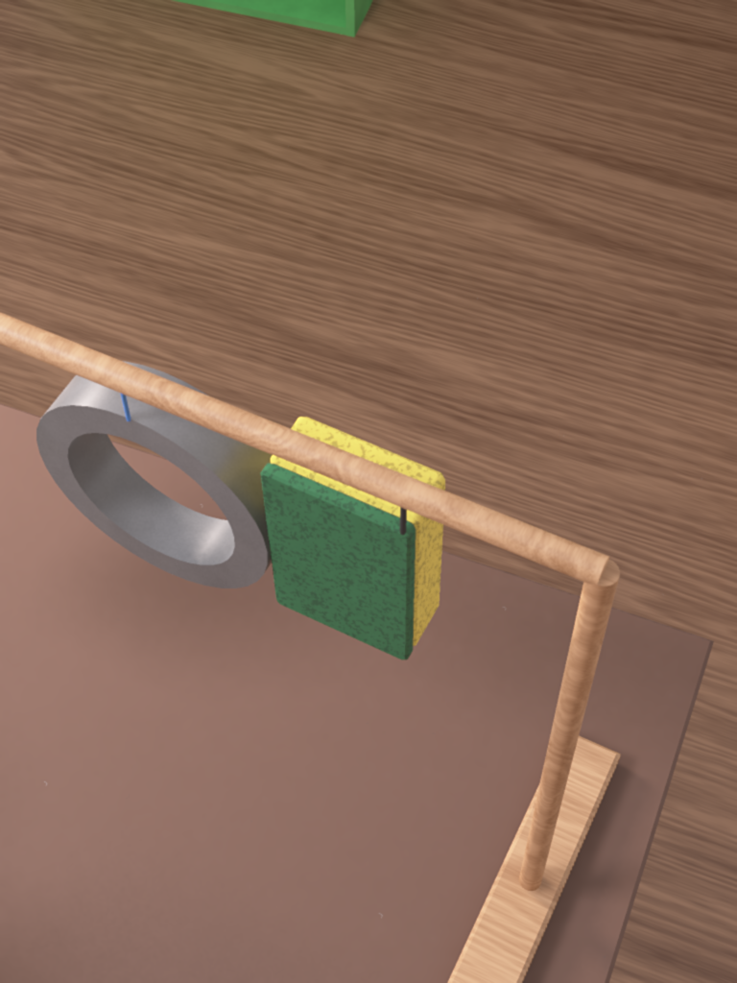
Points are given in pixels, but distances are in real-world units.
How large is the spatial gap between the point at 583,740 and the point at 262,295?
4.394 ft

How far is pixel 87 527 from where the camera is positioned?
2.712ft

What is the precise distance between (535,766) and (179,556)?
23.8 cm

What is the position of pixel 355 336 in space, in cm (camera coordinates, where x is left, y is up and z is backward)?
(1.7, 20.4, -195.4)

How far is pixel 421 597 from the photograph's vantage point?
1.836ft

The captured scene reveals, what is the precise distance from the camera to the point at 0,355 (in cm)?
193.9

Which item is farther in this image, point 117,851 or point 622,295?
point 622,295

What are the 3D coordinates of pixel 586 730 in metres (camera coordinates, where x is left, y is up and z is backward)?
(-0.111, -0.121, -0.755)

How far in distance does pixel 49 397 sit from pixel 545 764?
141.4cm

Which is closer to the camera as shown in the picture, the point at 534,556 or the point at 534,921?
the point at 534,556

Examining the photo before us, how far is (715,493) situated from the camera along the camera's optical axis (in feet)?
5.931

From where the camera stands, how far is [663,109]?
2199mm

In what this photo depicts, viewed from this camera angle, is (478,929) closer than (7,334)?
No

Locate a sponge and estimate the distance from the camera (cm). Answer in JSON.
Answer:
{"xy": [352, 548], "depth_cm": 53.2}

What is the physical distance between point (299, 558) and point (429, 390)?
135.7cm

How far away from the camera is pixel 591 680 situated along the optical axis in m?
0.524

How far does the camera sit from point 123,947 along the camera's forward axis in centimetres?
69.4

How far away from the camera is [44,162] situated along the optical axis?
84.40 inches
